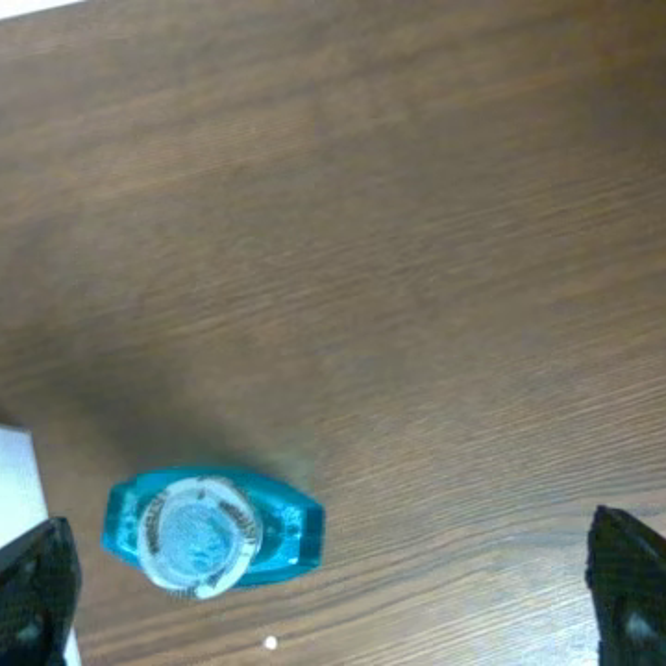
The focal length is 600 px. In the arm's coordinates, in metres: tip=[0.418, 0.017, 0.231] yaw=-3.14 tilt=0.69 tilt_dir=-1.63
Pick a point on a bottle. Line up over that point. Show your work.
Bottle: at (217, 530)
Going straight down, the gripper lands at: (294, 519)
Gap right in the picture ≈ -0.021 m
Gap up in the picture ≈ -0.001 m
Picture right, in the arm's axes = (cos(yaw), sin(yaw)) = (cos(-3.14), sin(-3.14)) = (-1.000, -0.002)
Picture up, in the arm's axes = (-sin(yaw), cos(yaw)) = (0.002, -1.000)
Move = gap right · picture right + gap up · picture up = -0.021 · (-1.000, -0.002) + (-0.001) · (0.002, -1.000) = (0.021, 0.001) m
New position = tip + move = (0.418, 0.017) + (0.021, 0.001) = (0.439, 0.018) m
Length of the move = √(0.021² + 0.001²) = 0.021 m
Lined up before the move (within 0.02 m)? 0.021 ≥ 0.02, so no
